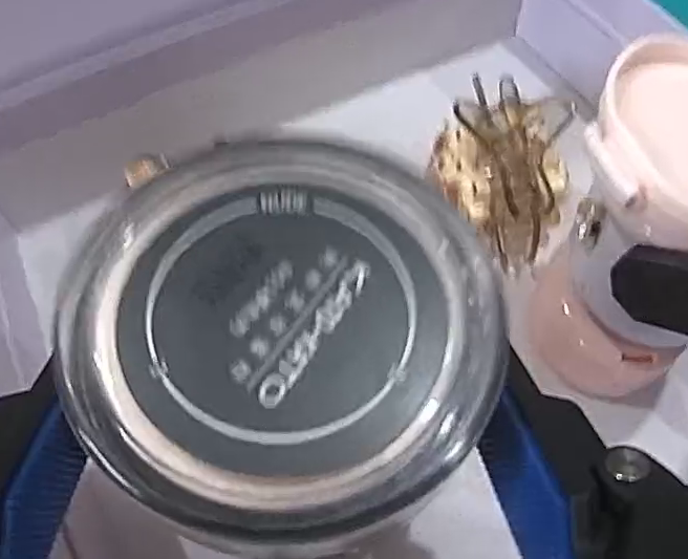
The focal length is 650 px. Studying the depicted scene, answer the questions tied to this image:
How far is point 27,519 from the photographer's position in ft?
0.239

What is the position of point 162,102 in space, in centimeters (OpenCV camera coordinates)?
(-5.5, -5.3, 18.4)

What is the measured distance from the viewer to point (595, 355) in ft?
0.531

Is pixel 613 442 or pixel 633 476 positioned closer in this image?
pixel 633 476

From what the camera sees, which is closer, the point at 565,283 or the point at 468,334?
the point at 468,334

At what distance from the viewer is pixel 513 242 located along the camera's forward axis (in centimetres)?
19.0

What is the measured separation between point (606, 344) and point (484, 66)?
0.128 metres

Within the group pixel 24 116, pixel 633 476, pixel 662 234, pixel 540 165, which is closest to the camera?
pixel 633 476

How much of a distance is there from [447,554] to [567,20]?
0.186 metres

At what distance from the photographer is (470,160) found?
18.7 centimetres

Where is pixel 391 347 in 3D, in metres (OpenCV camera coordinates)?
(0.007, 0.009, 0.088)

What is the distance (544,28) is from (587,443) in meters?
0.195

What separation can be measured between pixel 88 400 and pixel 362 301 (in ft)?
0.134

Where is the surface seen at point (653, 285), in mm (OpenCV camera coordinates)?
(65, 4, 124)

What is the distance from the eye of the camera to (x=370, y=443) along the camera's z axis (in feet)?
0.272

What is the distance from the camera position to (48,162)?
0.178 meters

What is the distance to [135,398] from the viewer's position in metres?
0.084

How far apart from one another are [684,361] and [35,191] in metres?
0.209

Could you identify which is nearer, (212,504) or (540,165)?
(212,504)

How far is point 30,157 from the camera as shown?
0.173 metres

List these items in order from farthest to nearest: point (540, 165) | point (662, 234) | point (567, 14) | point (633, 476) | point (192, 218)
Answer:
point (567, 14) → point (540, 165) → point (662, 234) → point (192, 218) → point (633, 476)

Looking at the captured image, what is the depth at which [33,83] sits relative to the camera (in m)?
0.155

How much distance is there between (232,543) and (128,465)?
0.018 m
